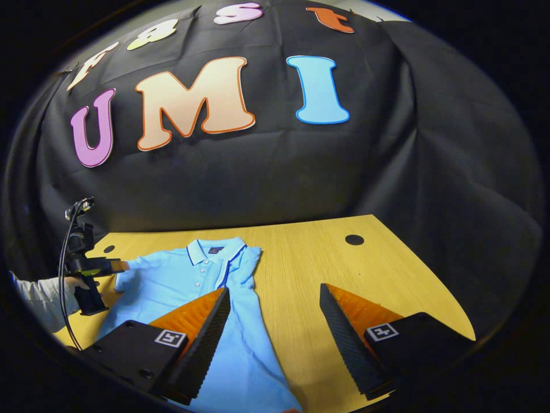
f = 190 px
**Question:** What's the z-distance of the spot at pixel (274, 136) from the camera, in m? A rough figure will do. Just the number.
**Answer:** 0.47

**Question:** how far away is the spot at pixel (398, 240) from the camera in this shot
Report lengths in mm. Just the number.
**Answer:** 424

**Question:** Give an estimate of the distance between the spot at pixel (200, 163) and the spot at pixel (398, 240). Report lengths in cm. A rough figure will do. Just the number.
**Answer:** 61

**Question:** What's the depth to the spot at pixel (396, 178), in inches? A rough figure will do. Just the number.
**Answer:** 23

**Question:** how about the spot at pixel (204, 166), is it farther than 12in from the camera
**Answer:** yes

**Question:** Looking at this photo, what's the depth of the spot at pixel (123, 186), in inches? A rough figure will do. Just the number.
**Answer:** 18

